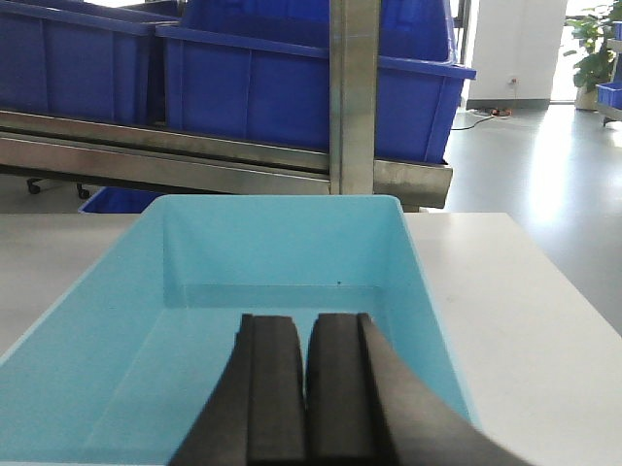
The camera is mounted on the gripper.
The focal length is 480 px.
Which object lies further away from the lens, the surface at <56, 307> or the surface at <591, 240>?
surface at <591, 240>
Which object lies further away from the lens, the surface at <239, 338> or the surface at <75, 35>?
surface at <75, 35>
Which object lies further away from the lens, the surface at <217, 395> or the surface at <323, 253>?
surface at <323, 253>
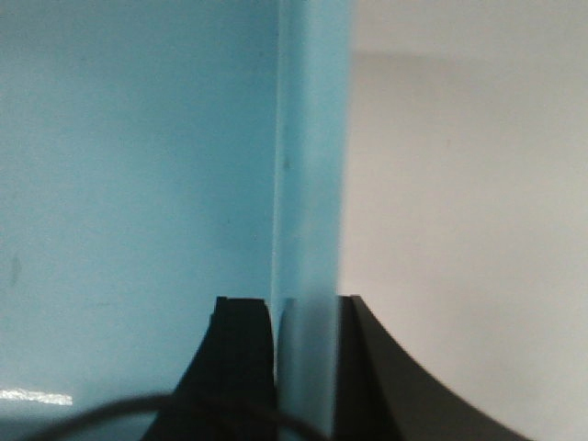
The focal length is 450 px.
Which object lies further away from the lens, the surface at <32, 254> or the surface at <480, 132>?
surface at <480, 132>
Which object lies further away from the lens, the surface at <304, 270> or the surface at <227, 178>?
surface at <227, 178>
Which object lies further away from the lens, the surface at <550, 30> or the surface at <235, 220>?
surface at <550, 30>
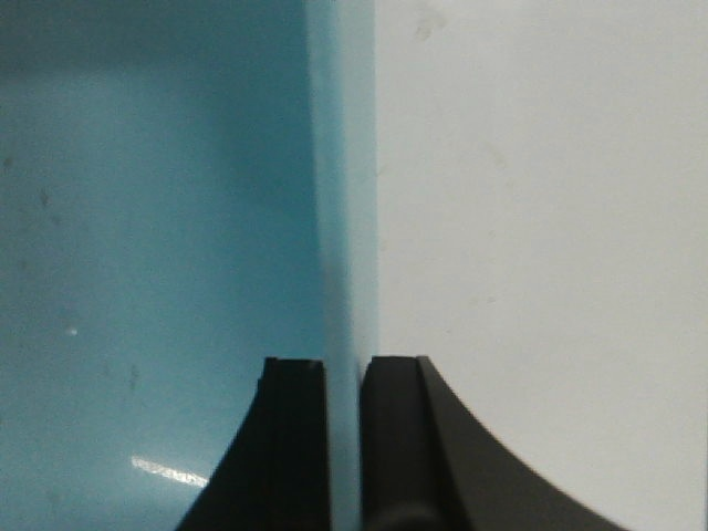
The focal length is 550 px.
Which object lies further away from the lens, the surface at <454, 204> or the surface at <221, 90>?
surface at <454, 204>
Which object lies further away from the lens, the surface at <444, 248> or the surface at <80, 20>?
surface at <444, 248>
Which object lies further away from the lens, the surface at <51, 492> or the surface at <700, 268>?
surface at <700, 268>
